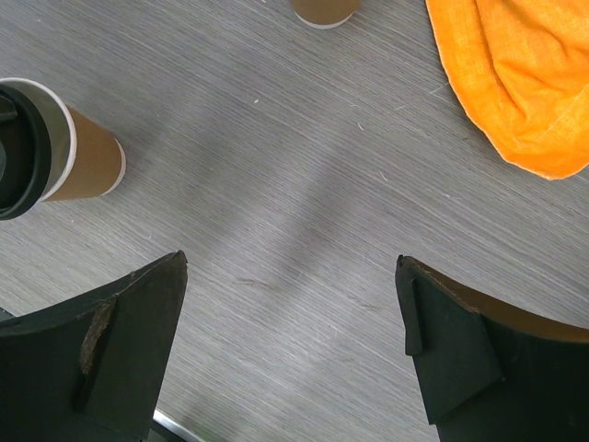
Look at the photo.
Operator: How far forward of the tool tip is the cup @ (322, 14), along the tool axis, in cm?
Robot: 23.6 cm
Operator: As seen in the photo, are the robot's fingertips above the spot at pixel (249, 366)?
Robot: yes
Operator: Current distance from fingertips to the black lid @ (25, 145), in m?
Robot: 0.186 m
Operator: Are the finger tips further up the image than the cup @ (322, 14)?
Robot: no
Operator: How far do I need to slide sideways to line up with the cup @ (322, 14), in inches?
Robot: 0.9 in right
